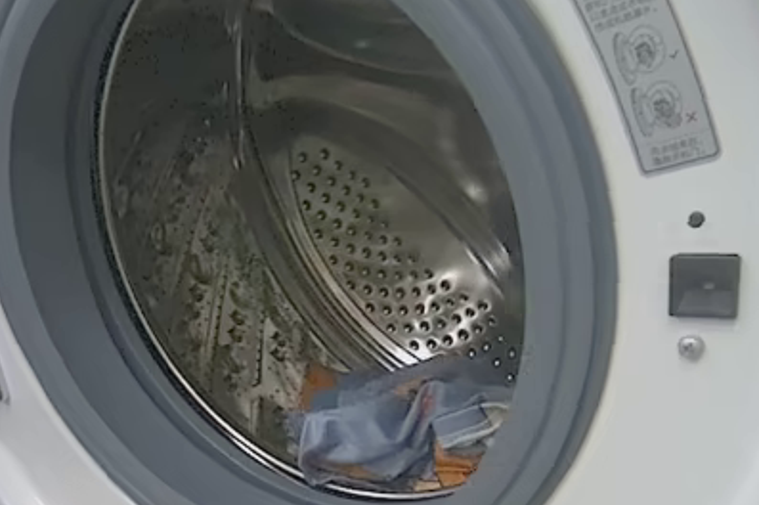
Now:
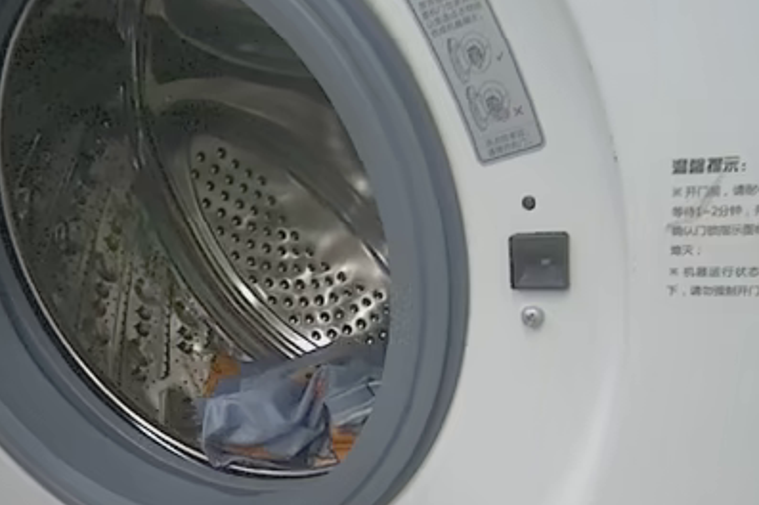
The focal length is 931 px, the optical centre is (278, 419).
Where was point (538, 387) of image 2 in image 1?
[692, 423]
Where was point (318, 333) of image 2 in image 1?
[417, 344]
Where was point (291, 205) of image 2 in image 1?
[394, 209]
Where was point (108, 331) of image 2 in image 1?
[201, 336]
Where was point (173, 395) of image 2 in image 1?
[263, 403]
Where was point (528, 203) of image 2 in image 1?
[695, 220]
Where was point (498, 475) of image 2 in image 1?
out of view
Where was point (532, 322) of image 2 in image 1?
[690, 352]
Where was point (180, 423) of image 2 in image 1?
[271, 435]
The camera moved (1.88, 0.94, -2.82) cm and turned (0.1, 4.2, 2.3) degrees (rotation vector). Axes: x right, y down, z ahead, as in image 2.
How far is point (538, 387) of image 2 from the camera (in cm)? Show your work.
In image 1: (692, 423)
Lens distortion: small
Without the rotation = (692, 423) rotated by (-0.1, -4.2, -2.3) degrees = (613, 410)
Disparity in x = 613 - 538 = 75 px
Pixels from centre = 613 - 278 = 335 px
Depth = (focal length * move right - pixels from centre * move ahead) / disparity = (931 * 1.88 - 335 * (-2.82)) / 75 = (1750.28 - (-944.7)) / 75 = 2694.98 / 75 = 35.9 cm
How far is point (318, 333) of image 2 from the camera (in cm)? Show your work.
In image 1: (417, 344)
Lens distortion: small
Without the rotation = (417, 344) rotated by (-0.1, -4.2, -2.3) degrees = (345, 342)
Disparity in x = 345 - 318 = 27 px
Pixels from centre = 345 - 278 = 67 px
Depth = (focal length * move right - pixels from centre * move ahead) / disparity = (931 * 1.88 - 67 * (-2.82)) / 27 = (1750.28 - (-188.94)) / 27 = 1939.22 / 27 = 71.8 cm
